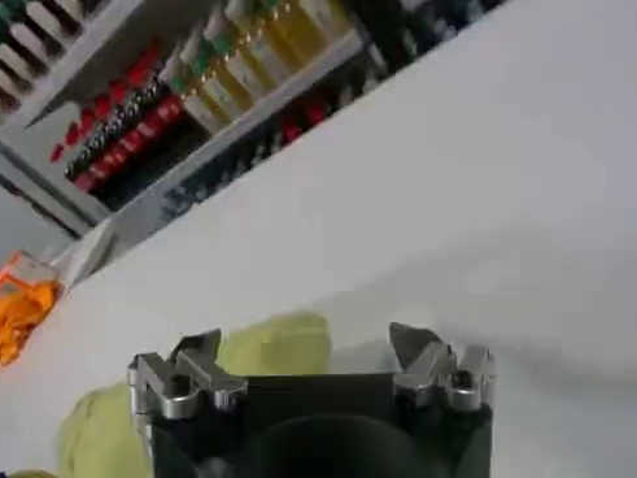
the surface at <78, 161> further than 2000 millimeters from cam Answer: no
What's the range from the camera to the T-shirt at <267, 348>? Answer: roughly 296 millimeters
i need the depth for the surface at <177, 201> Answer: roughly 1412 millimeters
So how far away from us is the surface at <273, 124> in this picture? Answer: roughly 1225 millimeters
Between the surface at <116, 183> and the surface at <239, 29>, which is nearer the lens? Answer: the surface at <239, 29>
